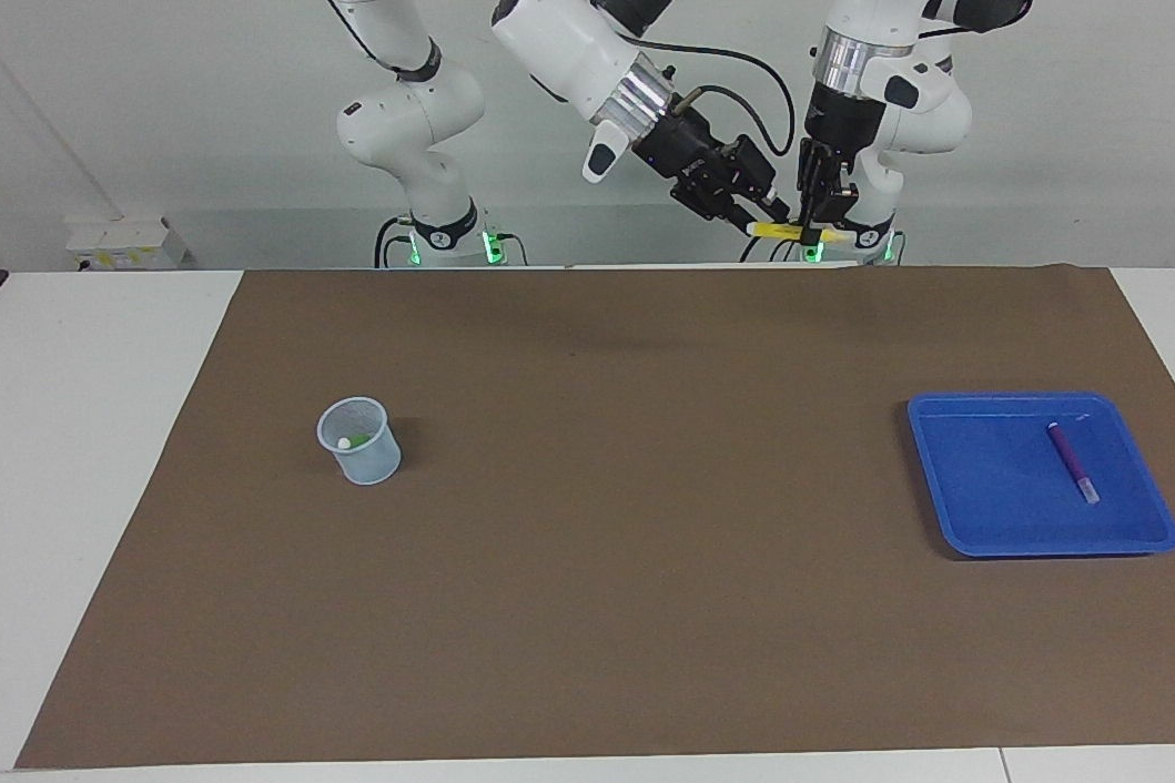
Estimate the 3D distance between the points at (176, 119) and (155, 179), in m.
0.221
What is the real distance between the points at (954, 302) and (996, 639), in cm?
59.1
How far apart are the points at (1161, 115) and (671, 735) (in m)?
1.947
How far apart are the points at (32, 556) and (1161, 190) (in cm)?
261.0
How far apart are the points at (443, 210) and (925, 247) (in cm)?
147.8
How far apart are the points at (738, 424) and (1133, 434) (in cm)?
59.8
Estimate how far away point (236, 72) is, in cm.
155.3
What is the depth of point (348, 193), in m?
1.834
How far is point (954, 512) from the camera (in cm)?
95.3
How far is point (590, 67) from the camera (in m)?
0.647
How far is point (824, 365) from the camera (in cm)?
112.4
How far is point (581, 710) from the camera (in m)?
0.811
